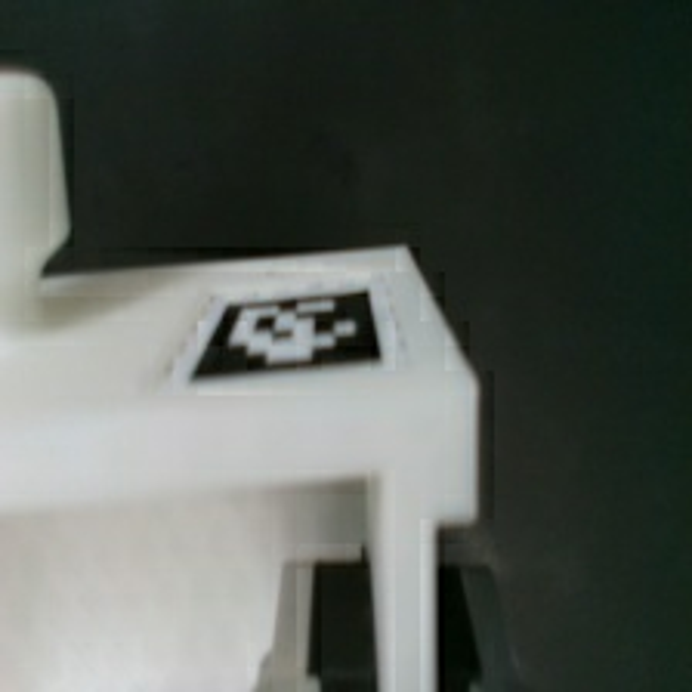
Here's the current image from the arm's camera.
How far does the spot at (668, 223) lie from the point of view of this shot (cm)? 14.2 cm
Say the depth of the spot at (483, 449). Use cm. 15.3 cm
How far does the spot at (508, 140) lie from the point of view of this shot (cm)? 13.6 cm
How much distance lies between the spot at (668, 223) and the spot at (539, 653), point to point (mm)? 88 mm
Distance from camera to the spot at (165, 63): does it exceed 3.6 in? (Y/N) Y
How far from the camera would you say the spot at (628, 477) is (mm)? 156 mm
